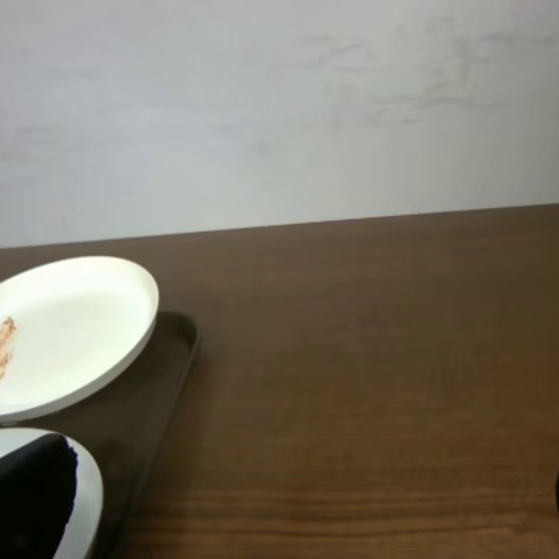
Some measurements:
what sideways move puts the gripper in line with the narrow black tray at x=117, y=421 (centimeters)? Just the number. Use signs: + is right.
-14.0

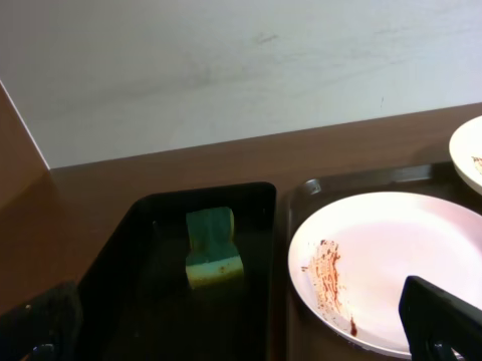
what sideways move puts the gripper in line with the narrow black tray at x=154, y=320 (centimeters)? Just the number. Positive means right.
-8.2

